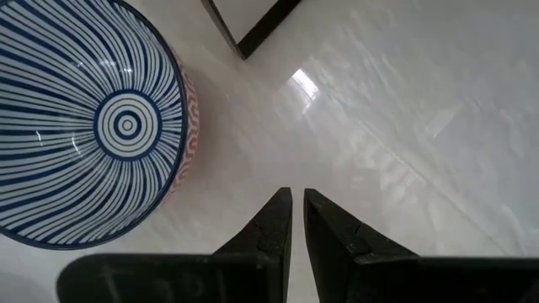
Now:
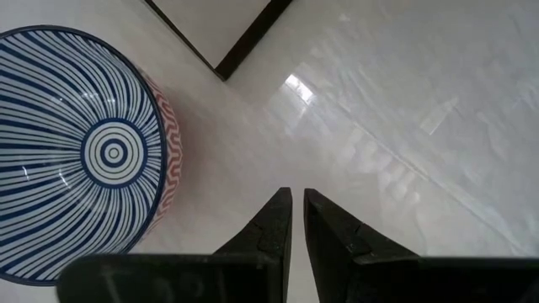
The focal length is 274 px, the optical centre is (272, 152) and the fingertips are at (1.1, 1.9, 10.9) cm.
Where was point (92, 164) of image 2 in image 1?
[105, 135]
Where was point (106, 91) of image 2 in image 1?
[123, 60]
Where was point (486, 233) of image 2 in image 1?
[478, 235]
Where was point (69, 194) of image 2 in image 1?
[80, 163]
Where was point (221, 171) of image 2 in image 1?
[234, 150]
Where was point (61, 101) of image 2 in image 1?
[77, 67]
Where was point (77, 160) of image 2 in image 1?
[90, 129]
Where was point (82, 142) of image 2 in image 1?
[96, 112]
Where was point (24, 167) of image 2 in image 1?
[38, 133]
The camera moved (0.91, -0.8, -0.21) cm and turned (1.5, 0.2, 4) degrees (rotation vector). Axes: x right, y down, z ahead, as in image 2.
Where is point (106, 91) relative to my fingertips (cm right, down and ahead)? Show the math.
Same point in image 1: (123, 60)
Lens distortion: small
Corrected for the turn = (123, 60) rotated by (-1.5, -0.2, -4) degrees = (117, 78)
Shift in y = 78 - 91 = -13 px
Pixels from centre = 78 - 152 = -74 px
Depth = (focal length × move down - pixels from centre × move ahead) / shift = (274 × (-0.8) - (-74) × (-0.21)) / (-13) = (-219.2 - 15.54) / (-13) = -234.74 / (-13) = 18.1 cm
Right of the camera = (x - centre x) × depth / focal length = (106 - 272) × 18.1 / 274 = -11.0 cm
Down from the camera = (y - centre y) × depth / focal length = (91 - 152) × 18.1 / 274 = -4.0 cm
From the fingertips = (right, down, depth) - fingertips = (-11.0, -4.0, 18.1) - (1.1, 1.9, 10.9) = (-12.1, -5.9, 7.2) cm
Between the fingers? no
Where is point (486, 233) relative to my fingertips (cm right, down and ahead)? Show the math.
Same point in image 1: (478, 235)
Lens distortion: small
Corrected for the turn = (478, 235) rotated by (-1.5, -0.2, -4) degrees = (484, 228)
Shift in y = 228 - 233 = -5 px, too small to triangulate
Depth ≈ 17.2 cm
Right of the camera ≈ 13.6 cm
Down from the camera ≈ 5.1 cm
From the fingertips = (right, down, depth) - fingertips = (13.6, 5.1, 17.2) - (1.1, 1.9, 10.9) = (12.5, 3.2, 6.3) cm
Between the fingers? no
